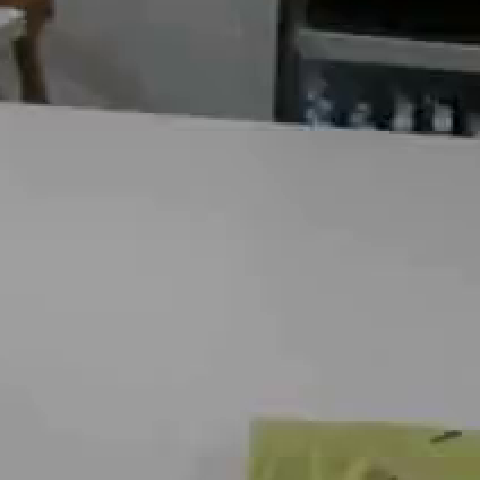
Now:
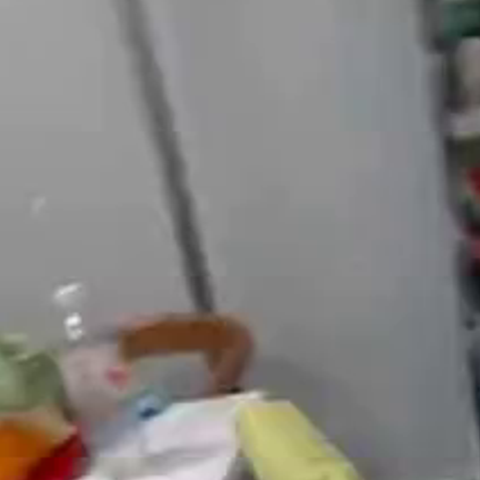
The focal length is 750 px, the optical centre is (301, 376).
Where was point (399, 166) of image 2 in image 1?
out of view
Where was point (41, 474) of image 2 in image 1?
out of view
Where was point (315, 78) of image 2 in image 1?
out of view
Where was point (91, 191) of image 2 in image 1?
out of view
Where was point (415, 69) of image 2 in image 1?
out of view
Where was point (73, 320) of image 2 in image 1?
out of view
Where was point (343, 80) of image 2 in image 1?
out of view
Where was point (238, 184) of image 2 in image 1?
out of view
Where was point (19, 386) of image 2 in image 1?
out of view
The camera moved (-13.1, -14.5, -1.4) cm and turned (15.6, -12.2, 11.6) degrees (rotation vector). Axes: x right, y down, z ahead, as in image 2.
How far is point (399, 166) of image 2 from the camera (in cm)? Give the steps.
In image 1: out of view, so can't triangulate
Depth by eye ~ 176.5 cm
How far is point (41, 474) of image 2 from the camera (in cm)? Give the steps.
In image 1: out of view, so can't triangulate
Depth by eye ~ 88.9 cm
